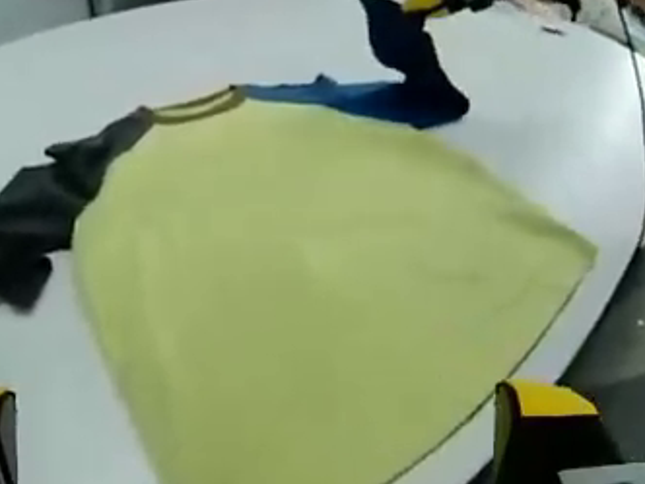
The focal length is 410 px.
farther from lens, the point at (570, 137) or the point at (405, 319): The point at (570, 137)
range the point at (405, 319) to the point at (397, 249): 6.2 cm
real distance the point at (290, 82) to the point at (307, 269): 33.2 cm
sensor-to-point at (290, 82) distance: 51.4 cm
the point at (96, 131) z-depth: 39.4 cm
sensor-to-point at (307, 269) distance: 27.4 cm
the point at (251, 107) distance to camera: 44.0 cm
